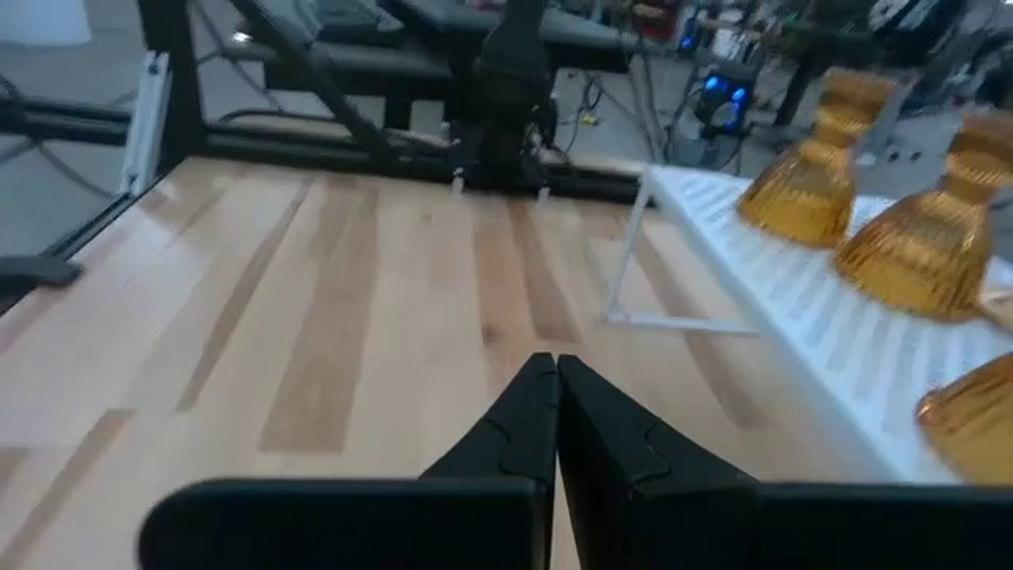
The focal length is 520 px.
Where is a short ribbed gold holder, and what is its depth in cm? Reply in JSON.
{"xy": [796, 200], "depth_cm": 30.6}
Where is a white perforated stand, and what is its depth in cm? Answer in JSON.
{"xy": [871, 355], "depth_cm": 21.5}
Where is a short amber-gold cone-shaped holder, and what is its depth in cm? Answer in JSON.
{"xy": [912, 258], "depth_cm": 25.4}
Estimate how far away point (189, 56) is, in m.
0.530
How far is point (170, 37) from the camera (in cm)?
51.6
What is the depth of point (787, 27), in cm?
432.0
